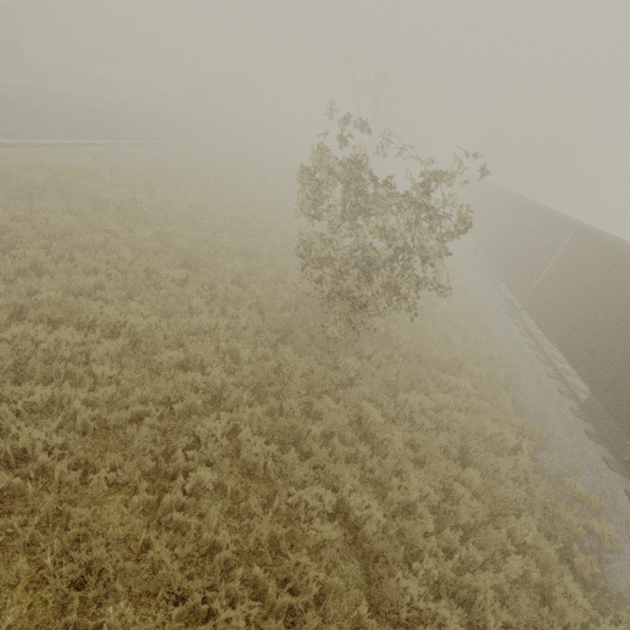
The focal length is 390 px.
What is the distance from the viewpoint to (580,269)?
43.8 feet

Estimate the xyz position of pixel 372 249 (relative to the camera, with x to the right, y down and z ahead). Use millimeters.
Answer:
(1402, -1626, 9368)

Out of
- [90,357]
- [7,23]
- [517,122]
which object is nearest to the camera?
[90,357]

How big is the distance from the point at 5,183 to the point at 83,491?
33.6 feet

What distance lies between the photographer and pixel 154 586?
4759 mm

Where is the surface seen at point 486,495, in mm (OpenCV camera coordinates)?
(3455, 3587, 7957)

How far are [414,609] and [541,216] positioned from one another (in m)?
17.8

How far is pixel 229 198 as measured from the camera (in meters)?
17.3

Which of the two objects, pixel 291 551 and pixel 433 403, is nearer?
pixel 291 551

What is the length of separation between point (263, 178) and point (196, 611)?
2232 cm

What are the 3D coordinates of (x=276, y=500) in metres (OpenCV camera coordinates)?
(-0.58, 2.79, 6.13)

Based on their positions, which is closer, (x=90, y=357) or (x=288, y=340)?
(x=90, y=357)

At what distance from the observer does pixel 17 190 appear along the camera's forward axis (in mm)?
10727

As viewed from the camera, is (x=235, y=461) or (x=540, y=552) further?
(x=540, y=552)

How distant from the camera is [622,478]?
385 inches

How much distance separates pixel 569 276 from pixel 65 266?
51.3 ft

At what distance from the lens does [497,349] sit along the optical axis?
1401 centimetres

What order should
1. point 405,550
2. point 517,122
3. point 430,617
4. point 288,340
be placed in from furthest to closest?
point 517,122
point 288,340
point 405,550
point 430,617

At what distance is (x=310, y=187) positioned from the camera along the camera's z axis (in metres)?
9.72

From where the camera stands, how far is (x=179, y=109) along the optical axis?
113ft

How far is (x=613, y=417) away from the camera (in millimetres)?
9750
